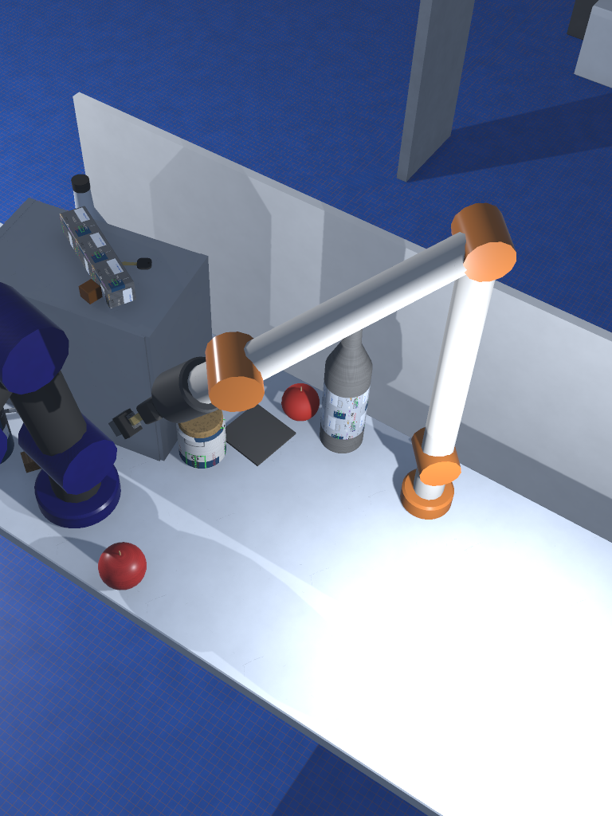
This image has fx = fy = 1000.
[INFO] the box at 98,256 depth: 1.51 m
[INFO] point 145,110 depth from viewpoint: 3.58 m
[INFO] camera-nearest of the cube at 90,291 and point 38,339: point 38,339
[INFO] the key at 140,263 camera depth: 1.55 m
